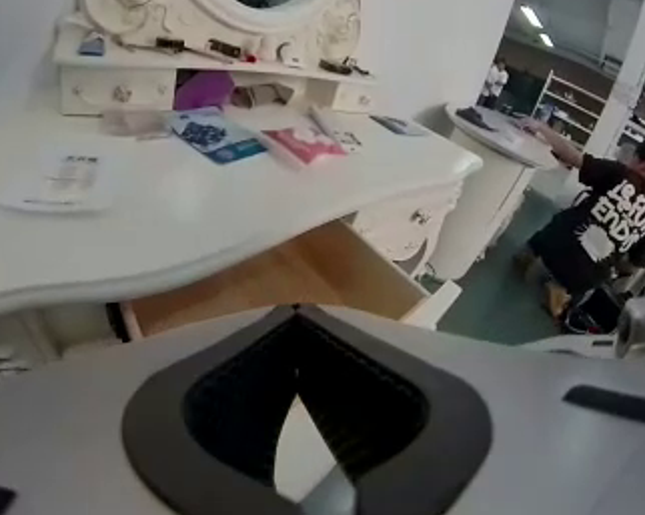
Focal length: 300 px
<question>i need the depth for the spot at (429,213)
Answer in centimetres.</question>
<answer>It's roughly 64.7 centimetres from the lens.</answer>
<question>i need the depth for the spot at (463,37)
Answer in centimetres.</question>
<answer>It's roughly 104.4 centimetres from the lens.</answer>
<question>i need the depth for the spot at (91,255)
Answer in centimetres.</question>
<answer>It's roughly 20.0 centimetres from the lens.</answer>
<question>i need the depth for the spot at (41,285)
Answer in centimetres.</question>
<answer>It's roughly 16.8 centimetres from the lens.</answer>
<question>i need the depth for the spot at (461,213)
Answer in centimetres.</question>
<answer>It's roughly 128.3 centimetres from the lens.</answer>
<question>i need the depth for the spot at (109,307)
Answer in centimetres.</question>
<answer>It's roughly 26.4 centimetres from the lens.</answer>
